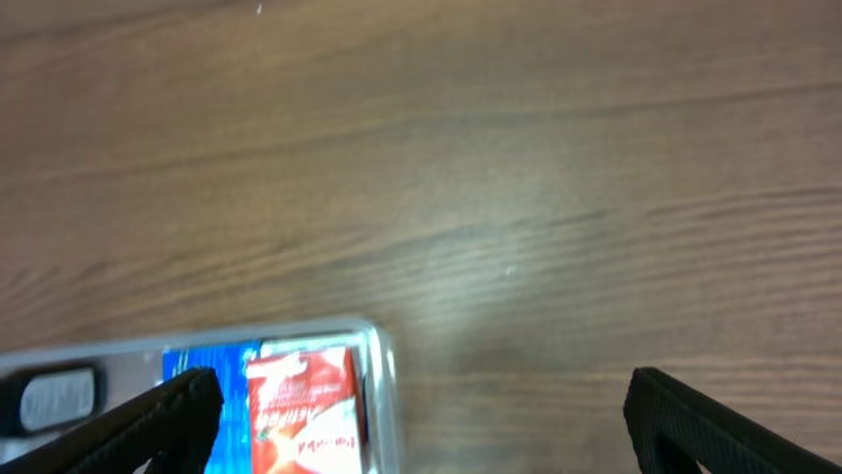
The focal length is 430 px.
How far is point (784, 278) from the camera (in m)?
0.316
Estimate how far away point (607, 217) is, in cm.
34.2
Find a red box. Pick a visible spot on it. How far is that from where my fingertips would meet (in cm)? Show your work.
Where the fingertips would meet: at (416, 392), depth ≈ 9.5 cm
Red box: at (305, 407), depth ≈ 27.7 cm
Forward = object depth - fingertip depth = 27.7 - 9.5 = 18.2 cm
Right of the fingertips ≈ -7.2 cm
Down from the fingertips ≈ 7.7 cm
Distance = sqrt(forward^2 + right^2 + down^2) = sqrt(18.2^2 + (-7.2)^2 + 7.7^2) = 21.0 cm
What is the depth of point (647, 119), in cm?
35.1
